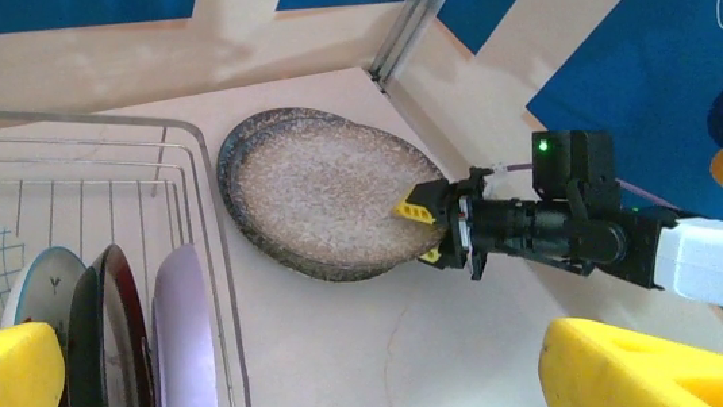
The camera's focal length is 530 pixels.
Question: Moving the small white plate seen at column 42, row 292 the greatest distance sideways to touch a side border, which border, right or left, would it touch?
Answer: right

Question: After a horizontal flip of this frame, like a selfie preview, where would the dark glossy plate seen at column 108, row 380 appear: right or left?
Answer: right

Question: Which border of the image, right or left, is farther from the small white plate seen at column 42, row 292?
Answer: right

